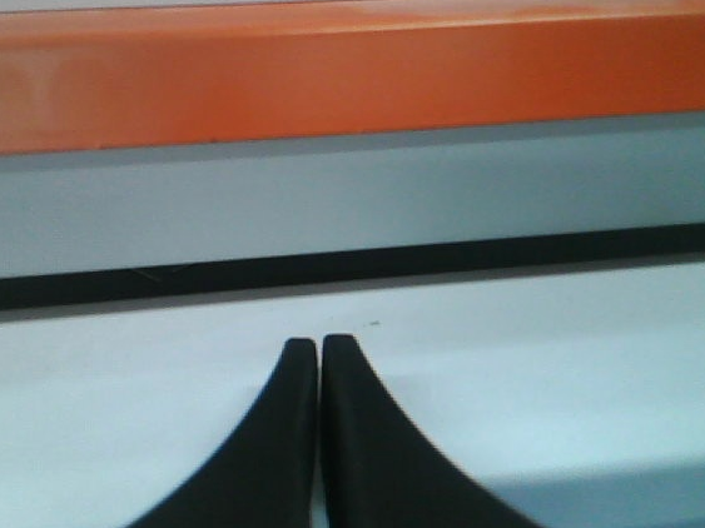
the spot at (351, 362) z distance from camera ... 10.3cm.
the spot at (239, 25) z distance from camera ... 10.3cm.
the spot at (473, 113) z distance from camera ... 11.8cm.
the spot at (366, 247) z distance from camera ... 15.8cm.
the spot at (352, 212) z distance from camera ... 14.9cm.
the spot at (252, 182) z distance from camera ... 14.0cm.
